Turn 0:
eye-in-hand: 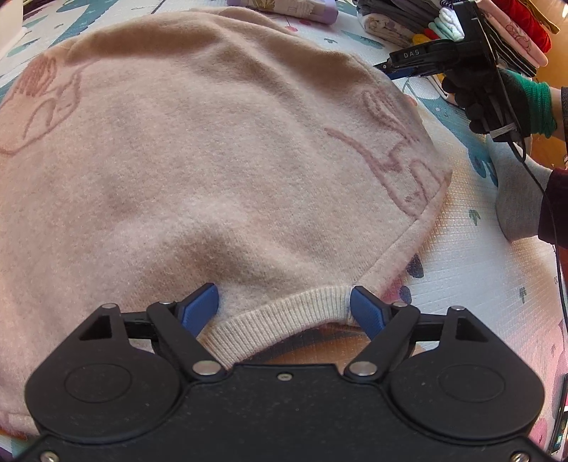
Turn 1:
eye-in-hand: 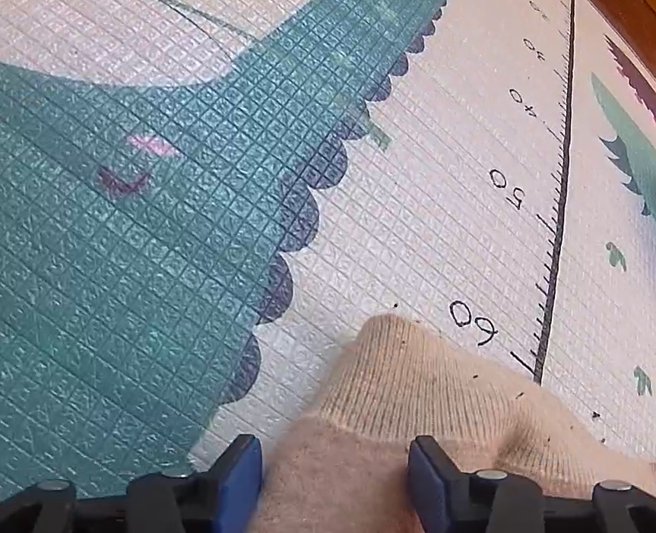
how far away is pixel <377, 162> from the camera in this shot 26 centimetres from the camera.
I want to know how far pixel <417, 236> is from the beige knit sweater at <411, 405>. 11 centimetres
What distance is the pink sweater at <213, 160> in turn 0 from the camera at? It's 19 centimetres away.
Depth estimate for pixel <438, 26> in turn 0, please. I'd estimate 36 centimetres.
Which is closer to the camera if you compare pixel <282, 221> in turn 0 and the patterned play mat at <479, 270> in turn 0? Closer: pixel <282, 221> in turn 0
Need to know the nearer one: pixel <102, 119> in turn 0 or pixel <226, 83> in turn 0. Pixel <102, 119> in turn 0 is closest.
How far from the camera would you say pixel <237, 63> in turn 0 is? That's 24 centimetres.
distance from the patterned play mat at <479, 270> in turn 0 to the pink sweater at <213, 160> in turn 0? Around 28 centimetres.
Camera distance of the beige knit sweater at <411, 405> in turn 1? 16 centimetres or so.
